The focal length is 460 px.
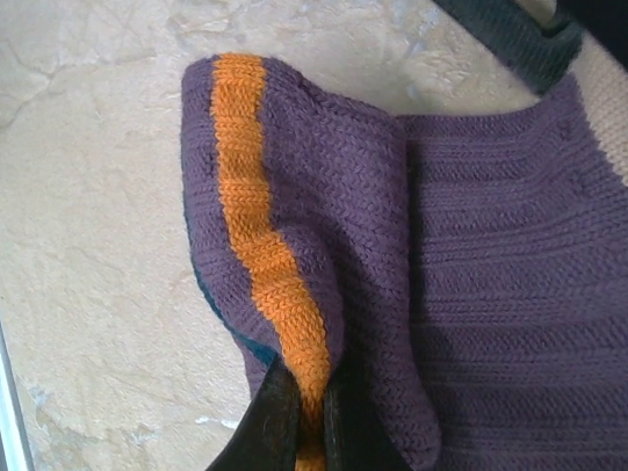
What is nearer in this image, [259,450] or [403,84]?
[259,450]

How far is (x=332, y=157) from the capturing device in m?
0.09

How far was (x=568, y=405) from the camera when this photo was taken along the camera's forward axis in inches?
3.43

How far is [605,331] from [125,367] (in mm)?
135

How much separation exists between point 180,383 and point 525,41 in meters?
0.13

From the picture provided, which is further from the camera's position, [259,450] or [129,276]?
[129,276]

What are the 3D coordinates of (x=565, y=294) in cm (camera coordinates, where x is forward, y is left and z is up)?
(9.0, -4.9, -1.1)

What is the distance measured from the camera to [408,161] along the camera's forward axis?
10.5 centimetres

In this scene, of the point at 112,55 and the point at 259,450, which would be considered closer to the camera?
the point at 259,450

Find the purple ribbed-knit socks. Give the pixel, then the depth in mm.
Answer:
(493, 294), 95 mm

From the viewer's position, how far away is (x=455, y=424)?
0.304 ft

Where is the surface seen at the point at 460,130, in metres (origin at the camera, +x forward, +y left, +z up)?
(0.104, -0.033, 0.024)

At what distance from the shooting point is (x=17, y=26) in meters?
0.21

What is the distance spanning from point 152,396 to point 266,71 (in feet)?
0.35

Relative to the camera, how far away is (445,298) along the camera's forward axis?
0.324 feet

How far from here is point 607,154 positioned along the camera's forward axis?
0.09 m

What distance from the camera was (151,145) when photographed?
6.27 inches
